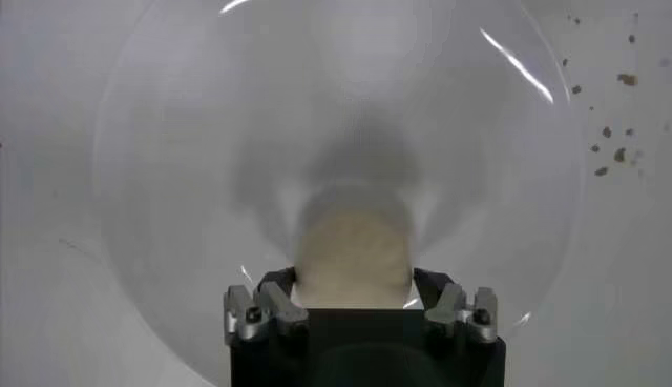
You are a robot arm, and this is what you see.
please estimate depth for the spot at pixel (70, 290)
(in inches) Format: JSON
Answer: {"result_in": 9.5}
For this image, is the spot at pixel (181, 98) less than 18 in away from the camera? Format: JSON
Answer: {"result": true}
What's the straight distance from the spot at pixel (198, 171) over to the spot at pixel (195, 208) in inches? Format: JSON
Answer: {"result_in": 1.0}
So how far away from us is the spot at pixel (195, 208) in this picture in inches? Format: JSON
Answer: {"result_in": 9.3}
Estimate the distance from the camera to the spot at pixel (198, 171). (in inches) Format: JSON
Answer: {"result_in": 9.2}
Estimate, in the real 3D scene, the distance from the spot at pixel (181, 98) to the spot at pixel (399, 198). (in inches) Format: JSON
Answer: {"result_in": 6.4}
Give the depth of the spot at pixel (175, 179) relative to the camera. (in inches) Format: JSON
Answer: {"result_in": 9.1}
